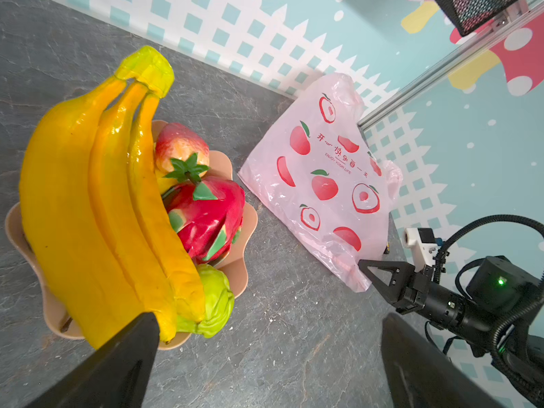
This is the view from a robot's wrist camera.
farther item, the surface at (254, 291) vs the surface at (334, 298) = The surface at (334, 298).
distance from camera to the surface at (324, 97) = 512 mm.
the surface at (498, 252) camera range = 586 mm.
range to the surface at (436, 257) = 408 mm.
